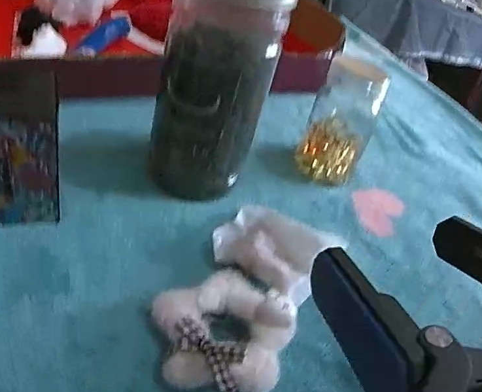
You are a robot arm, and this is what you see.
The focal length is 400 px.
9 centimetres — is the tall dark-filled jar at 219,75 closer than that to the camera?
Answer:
no
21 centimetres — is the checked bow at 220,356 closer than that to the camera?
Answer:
yes
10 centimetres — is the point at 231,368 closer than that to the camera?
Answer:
no
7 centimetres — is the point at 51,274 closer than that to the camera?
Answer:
no
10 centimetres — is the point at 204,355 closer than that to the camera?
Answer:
no
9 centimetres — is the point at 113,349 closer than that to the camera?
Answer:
no
